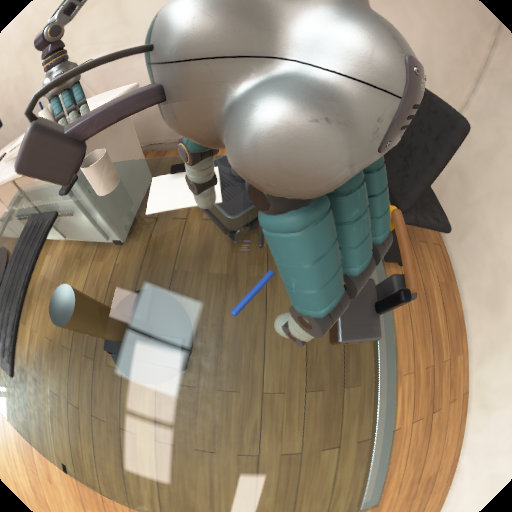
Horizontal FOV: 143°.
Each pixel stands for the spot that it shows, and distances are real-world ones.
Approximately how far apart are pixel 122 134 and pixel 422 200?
1.992 metres

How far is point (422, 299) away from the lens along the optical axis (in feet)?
4.006

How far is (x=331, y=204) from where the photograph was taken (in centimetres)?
9.6

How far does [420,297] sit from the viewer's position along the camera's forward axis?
1228 millimetres

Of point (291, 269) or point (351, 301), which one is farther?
point (351, 301)

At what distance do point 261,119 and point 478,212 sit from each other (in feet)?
7.484

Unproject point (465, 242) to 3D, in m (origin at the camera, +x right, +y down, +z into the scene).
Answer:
(2.002, -0.129, 1.217)

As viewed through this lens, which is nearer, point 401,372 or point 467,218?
point 401,372

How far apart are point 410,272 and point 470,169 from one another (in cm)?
207.0

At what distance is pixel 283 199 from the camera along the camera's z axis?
69mm

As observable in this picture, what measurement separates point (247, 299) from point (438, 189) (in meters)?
2.491

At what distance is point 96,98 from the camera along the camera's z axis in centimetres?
79.3

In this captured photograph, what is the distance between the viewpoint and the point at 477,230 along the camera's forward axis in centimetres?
105.9

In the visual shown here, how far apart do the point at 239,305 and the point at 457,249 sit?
223.4cm

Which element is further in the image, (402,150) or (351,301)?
(402,150)

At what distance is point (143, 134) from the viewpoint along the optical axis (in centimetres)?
164.8

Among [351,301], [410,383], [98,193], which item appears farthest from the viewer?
[410,383]

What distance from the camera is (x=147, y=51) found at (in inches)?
1.50

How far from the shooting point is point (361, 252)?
108 mm

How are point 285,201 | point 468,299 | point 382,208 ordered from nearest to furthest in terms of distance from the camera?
1. point 285,201
2. point 382,208
3. point 468,299

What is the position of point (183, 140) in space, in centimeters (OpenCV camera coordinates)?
(-7.3, -11.6, 17.3)

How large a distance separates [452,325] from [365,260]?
2005 mm

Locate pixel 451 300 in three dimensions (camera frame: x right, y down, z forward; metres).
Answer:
(1.771, 0.403, 1.219)
